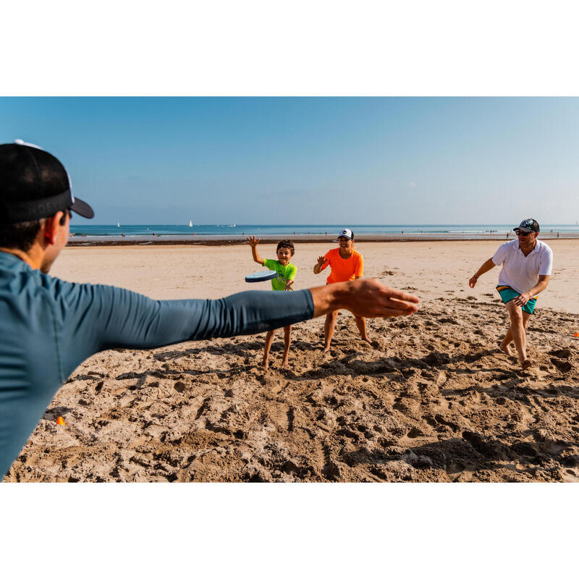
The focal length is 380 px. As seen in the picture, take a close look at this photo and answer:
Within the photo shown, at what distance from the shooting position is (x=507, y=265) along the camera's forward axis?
5.10m

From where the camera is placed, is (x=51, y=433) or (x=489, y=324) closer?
(x=51, y=433)

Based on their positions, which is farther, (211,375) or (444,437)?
(211,375)

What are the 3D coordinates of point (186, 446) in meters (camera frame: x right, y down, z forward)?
(-0.92, 1.40, 3.34)

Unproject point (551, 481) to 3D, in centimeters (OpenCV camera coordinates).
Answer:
(198, 145, 284)

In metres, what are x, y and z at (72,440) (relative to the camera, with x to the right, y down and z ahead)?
(-1.99, 1.38, 3.43)

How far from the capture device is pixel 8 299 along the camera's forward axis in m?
1.13

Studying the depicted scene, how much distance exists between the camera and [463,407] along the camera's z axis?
3988mm

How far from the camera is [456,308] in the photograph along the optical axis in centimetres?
782

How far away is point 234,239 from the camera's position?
33.3m

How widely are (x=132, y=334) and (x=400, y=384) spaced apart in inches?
151

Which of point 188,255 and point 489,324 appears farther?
point 188,255

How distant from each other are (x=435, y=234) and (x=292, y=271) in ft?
150

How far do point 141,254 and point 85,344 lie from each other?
19553 millimetres

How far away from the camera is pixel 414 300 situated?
1702 millimetres

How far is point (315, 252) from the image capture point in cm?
1983

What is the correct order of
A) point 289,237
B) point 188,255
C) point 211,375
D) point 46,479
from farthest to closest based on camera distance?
point 289,237, point 188,255, point 211,375, point 46,479

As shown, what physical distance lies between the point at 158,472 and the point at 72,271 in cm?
1267

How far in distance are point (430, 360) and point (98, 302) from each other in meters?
4.82

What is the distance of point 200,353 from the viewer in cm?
562

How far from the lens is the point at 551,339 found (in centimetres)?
599

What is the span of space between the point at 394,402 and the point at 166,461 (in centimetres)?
240

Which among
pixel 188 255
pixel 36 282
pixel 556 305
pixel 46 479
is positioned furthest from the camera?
pixel 188 255
